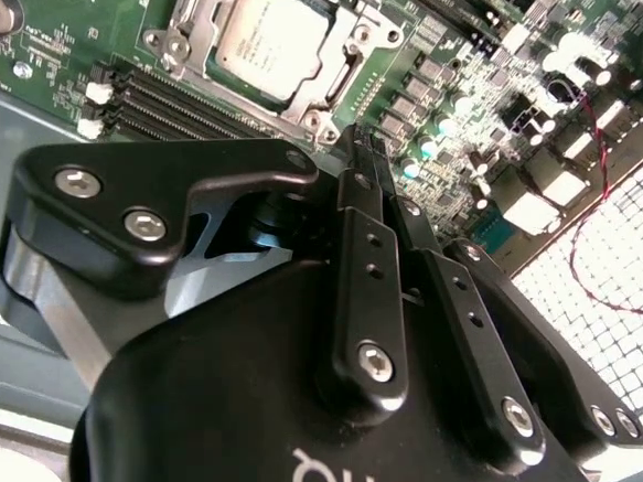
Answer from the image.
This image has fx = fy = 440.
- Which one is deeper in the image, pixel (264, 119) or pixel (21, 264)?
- pixel (264, 119)
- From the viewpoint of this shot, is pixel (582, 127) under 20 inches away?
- yes
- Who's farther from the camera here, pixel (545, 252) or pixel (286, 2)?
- pixel (545, 252)
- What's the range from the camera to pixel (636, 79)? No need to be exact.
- 8 inches
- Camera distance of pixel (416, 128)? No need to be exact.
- 9 inches
